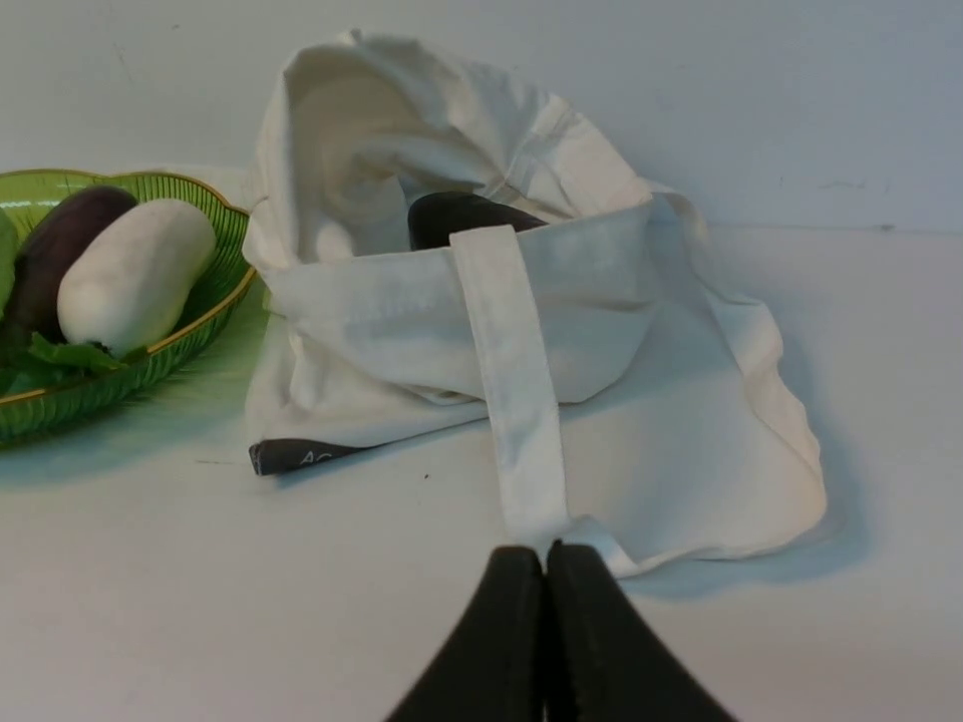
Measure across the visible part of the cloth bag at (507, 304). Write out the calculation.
Physical span: about 24.4 cm
Opposite edges: (248, 231), (781, 382)
Span in the image = sqrt((781 - 248)^2 + (382 - 231)^2) = 554 px
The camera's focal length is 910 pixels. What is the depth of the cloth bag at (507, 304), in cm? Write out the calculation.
Distance = focal length * physical span / span in the image = 910 * 24.4 / 554 = 40.1 cm
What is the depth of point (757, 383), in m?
0.41
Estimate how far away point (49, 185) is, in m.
0.51
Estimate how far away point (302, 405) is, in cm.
37.9
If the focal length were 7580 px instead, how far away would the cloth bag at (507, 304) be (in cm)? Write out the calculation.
Distance = focal length * physical span / span in the image = 7580 * 24.4 / 554 = 333.8 cm
